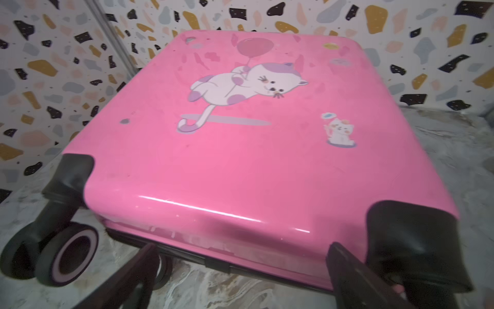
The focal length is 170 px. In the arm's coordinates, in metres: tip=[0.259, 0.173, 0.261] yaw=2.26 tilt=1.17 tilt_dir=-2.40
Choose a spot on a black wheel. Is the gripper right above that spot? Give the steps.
Black wheel: at (65, 256)
Where the gripper would land: (258, 281)
Gap right in the image: about -0.184 m
Gap up in the image: about 0.013 m
Image right, in the arm's axes = (cos(yaw), sin(yaw)) = (cos(2.26), sin(2.26)) = (-0.636, 0.772)
Image up, in the arm's axes = (-sin(yaw), cos(yaw)) = (-0.772, -0.636)
Move = gap right * image right + gap up * image up = -0.184 * (-0.636, 0.772) + 0.013 * (-0.772, -0.636) = (0.107, -0.150) m
Goal = tip + move = (0.259, 0.173) + (0.107, -0.150) = (0.366, 0.023) m
Distance to move = sqrt(0.107^2 + (-0.150)^2) = 0.184 m
Lined up (within 0.02 m)? 0.184 >= 0.02, so no
